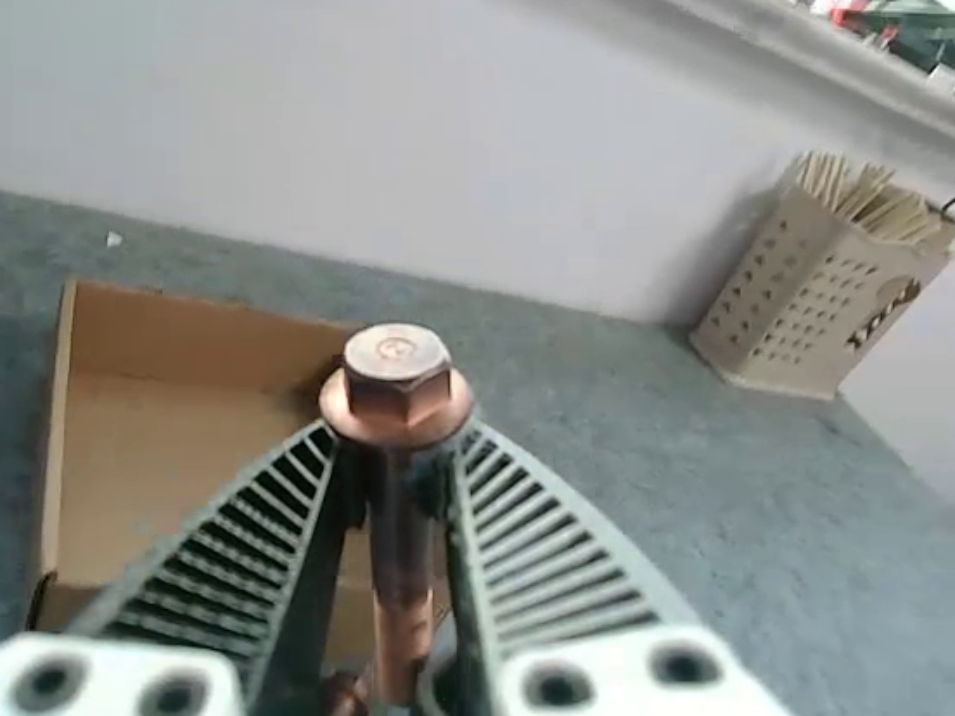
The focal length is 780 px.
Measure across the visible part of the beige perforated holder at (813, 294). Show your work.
Physical span ≈ 14.2 cm
Edge pixels: (752, 245), (885, 332)
Span in the image = √((885 − 752)² + (332 − 245)²) = 159 px
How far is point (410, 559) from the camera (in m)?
0.118
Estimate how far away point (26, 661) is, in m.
0.075
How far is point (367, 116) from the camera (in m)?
0.499
